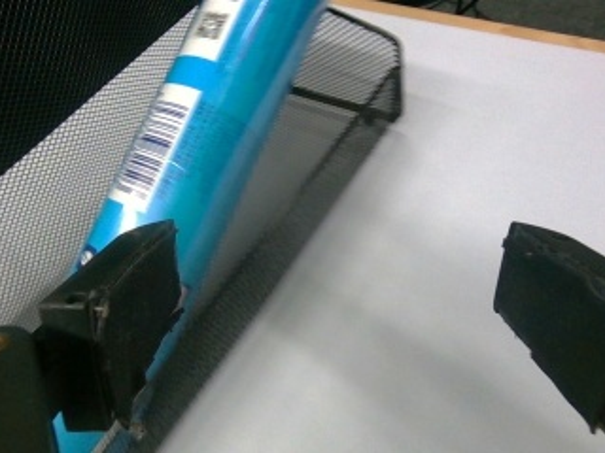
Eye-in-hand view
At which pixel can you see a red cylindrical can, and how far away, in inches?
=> not visible
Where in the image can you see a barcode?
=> column 148, row 165
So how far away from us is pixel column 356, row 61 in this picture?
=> around 10.7 in
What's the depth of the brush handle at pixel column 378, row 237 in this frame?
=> no brush handle visible
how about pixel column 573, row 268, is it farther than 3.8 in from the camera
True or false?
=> false
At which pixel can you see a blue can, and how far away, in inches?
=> column 208, row 123, 7.4 in
